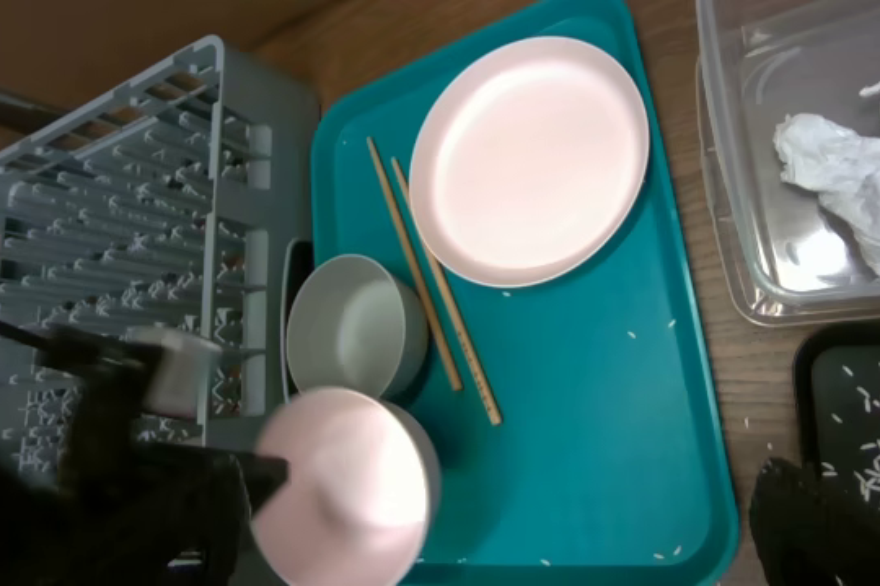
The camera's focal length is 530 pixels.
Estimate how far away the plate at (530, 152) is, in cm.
37.1
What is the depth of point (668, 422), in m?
0.324
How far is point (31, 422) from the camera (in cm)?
60.5
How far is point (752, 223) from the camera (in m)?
0.314
